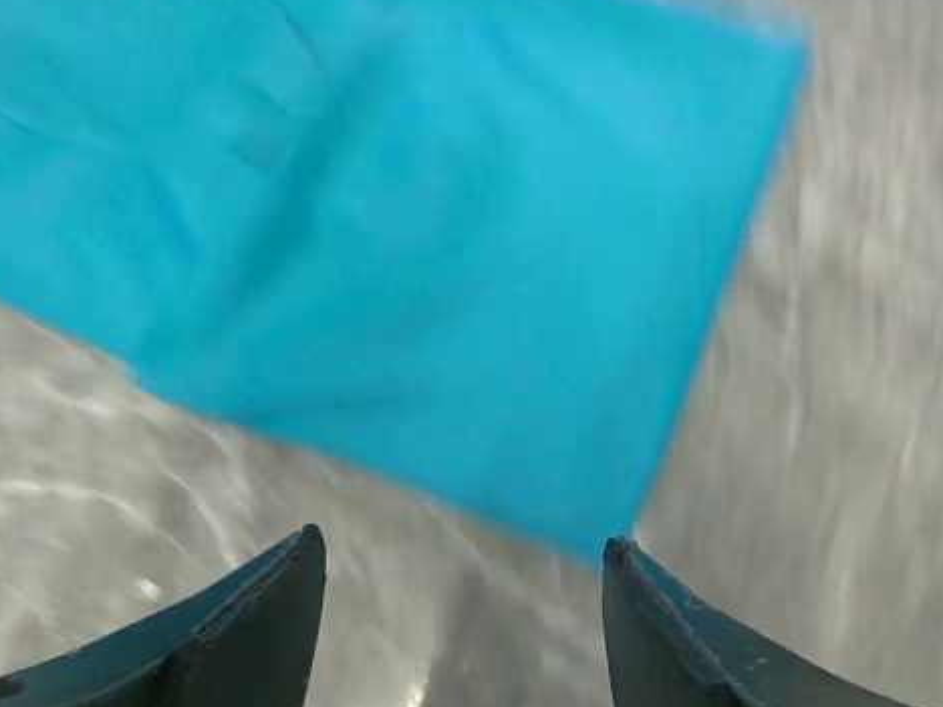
How far left or right of the fingertips is the teal cloth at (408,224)? (in millimetres) Reply in plain English.
28 mm left or so.
In the approach direction, what's the distance between the fingertips and the teal cloth? (in millimetres) Reply in plain English.
That'd be 175 mm.
